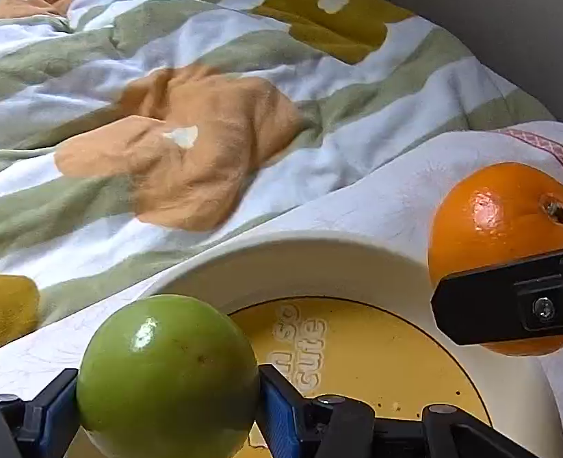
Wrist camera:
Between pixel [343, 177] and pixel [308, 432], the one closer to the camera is pixel [308, 432].
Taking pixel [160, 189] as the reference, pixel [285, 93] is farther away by 10 centimetres.
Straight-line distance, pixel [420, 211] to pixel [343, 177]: 27 centimetres.
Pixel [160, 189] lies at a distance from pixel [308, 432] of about 44 centimetres.
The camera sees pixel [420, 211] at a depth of 29 centimetres.
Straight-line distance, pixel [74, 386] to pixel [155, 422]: 3 centimetres.
